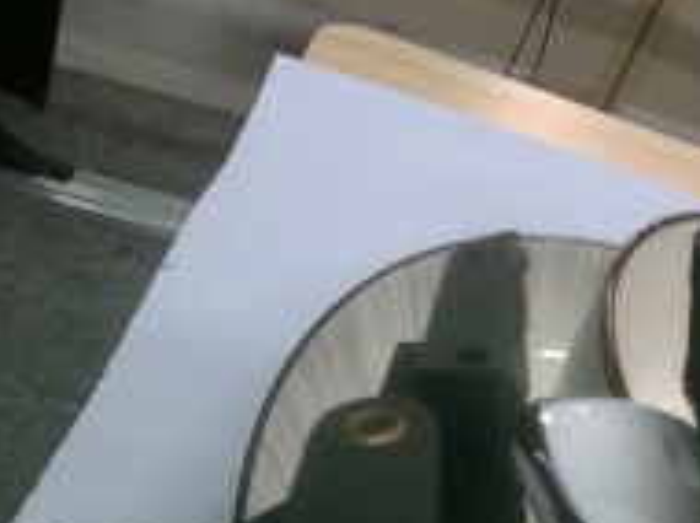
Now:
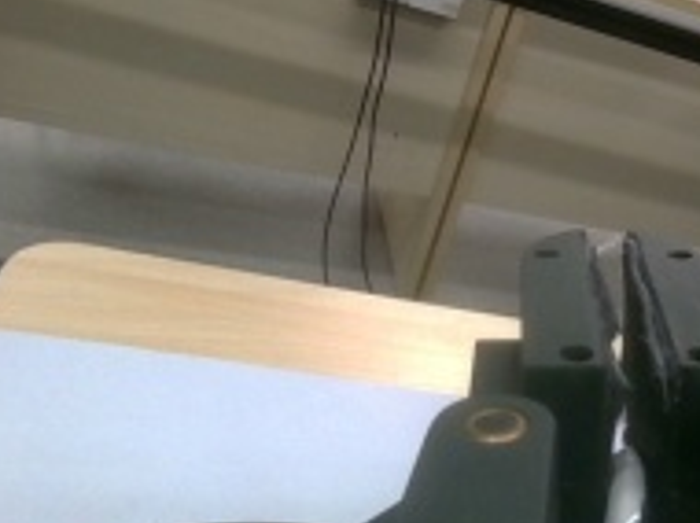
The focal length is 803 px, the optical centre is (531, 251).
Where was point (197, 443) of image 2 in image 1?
[521, 198]
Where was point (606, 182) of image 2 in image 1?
out of view
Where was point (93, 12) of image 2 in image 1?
out of view
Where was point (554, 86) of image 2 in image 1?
out of view
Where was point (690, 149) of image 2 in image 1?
out of view
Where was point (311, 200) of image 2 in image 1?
hidden
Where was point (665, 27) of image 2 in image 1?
out of view
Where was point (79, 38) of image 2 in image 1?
out of view
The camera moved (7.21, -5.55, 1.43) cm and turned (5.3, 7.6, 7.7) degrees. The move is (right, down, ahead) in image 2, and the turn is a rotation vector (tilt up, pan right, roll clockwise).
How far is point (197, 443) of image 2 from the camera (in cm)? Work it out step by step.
In image 1: (521, 198)
Lens distortion: small
Without the rotation = (521, 198) rotated by (-5.3, -7.6, -7.7) degrees = (412, 281)
Disparity in x = 412 - 197 = 215 px
Pixels from centre = 412 - 531 = -119 px
Depth = (focal length * move right - pixels from centre * move ahead) / disparity = (803 * 7.21 - (-119) * 1.43) / 215 = (5789.63 - (-170.17)) / 215 = 5959.8 / 215 = 27.7 cm
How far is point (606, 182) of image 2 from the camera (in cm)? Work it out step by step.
In image 1: out of view, so can't triangulate
Estimated depth: about 156.4 cm
